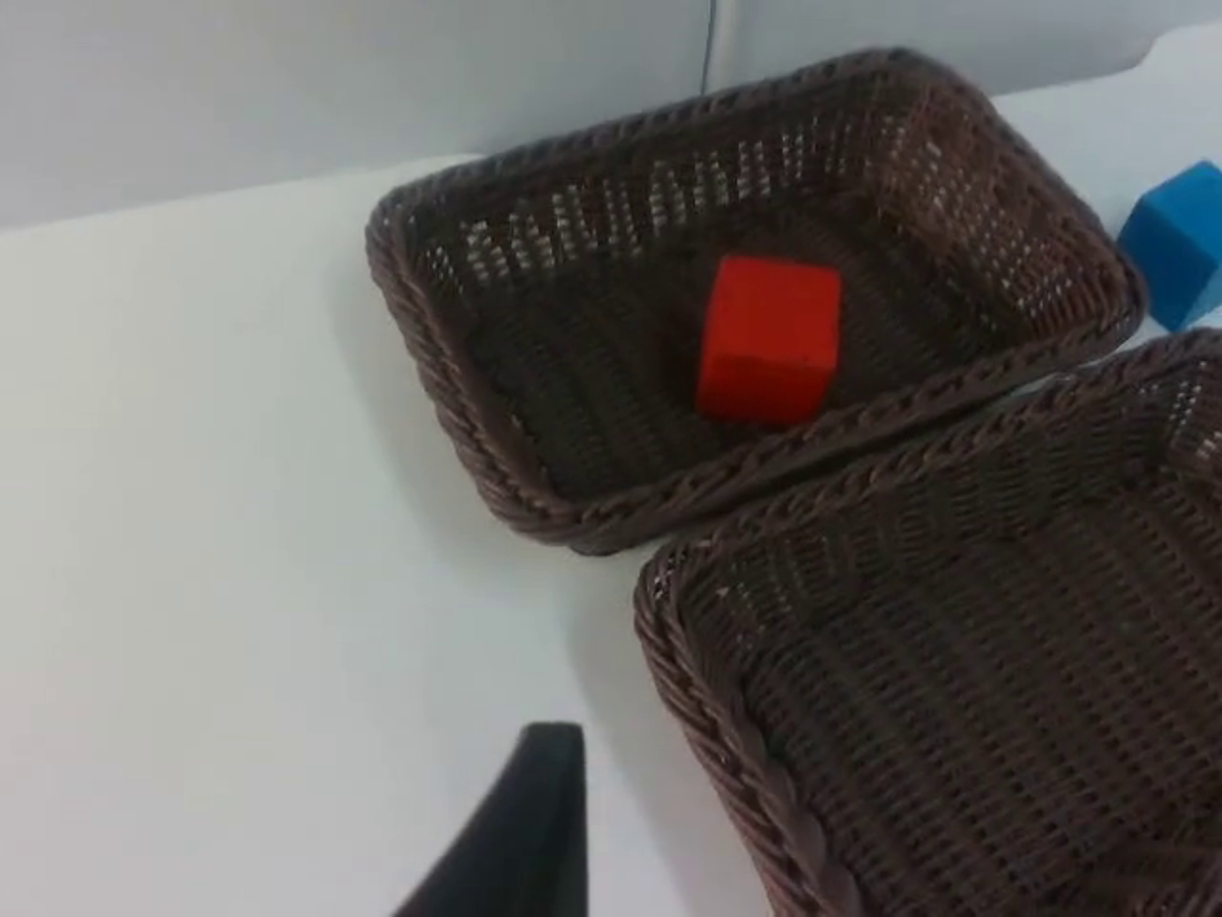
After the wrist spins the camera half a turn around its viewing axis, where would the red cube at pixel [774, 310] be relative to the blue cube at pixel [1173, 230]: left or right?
Right
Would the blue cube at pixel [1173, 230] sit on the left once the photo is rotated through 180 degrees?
Yes
